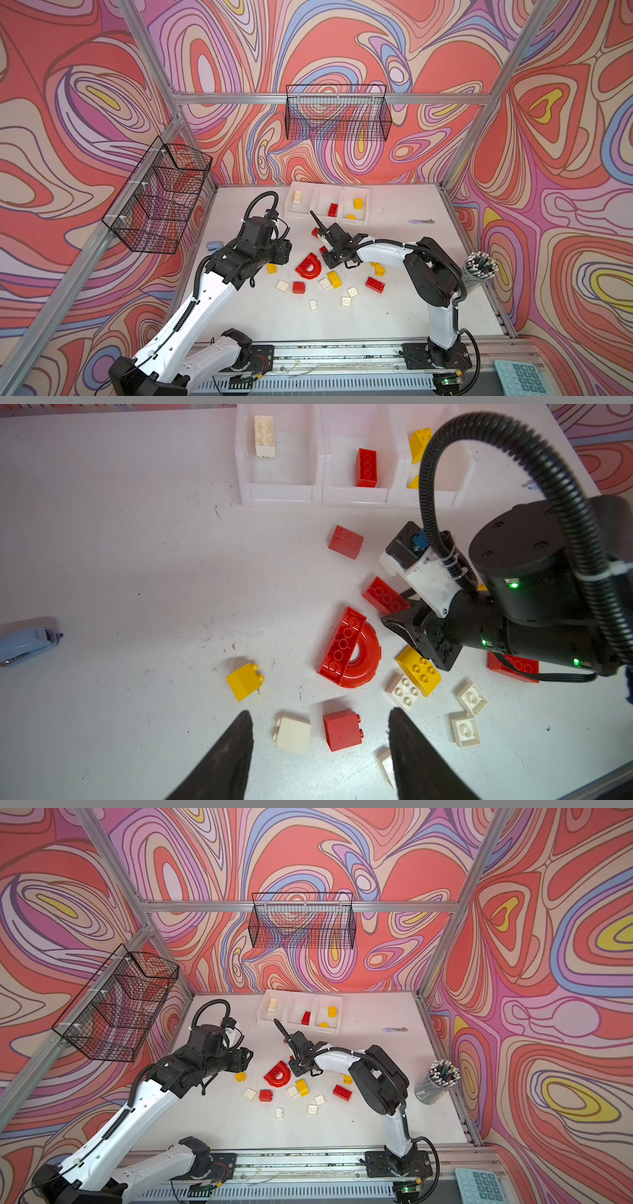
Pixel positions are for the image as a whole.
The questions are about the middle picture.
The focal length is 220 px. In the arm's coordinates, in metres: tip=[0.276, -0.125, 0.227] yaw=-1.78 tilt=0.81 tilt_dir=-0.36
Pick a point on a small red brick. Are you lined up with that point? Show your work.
Small red brick: pixel (343, 729)
Where the gripper would land if lowered vertically: (293, 693)
Offset right in the image ≈ 0.061 m
Offset up in the image ≈ -0.037 m
Image right, in the arm's axes = (cos(yaw), sin(yaw)) = (cos(-1.78), sin(-1.78)) = (-0.208, -0.978)
Image up, in the arm's axes = (-sin(yaw), cos(yaw)) = (0.978, -0.208)
Move = offset right * image right + offset up * image up = 0.061 * (-0.208, -0.978) + (-0.037) * (0.978, -0.208) = (-0.049, -0.052) m
New position = tip + move = (0.276, -0.125) + (-0.049, -0.052) = (0.227, -0.177) m
Distance to move = sqrt((-0.049)^2 + (-0.052)^2) = 0.071 m
Lined up (within 0.02 m)? 0.071 >= 0.02, so no
